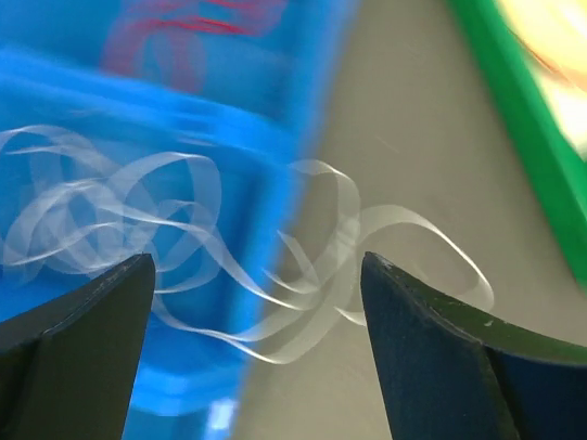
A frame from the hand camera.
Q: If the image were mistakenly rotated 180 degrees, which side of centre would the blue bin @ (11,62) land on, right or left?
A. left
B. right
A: B
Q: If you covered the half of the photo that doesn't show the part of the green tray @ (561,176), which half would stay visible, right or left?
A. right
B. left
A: A
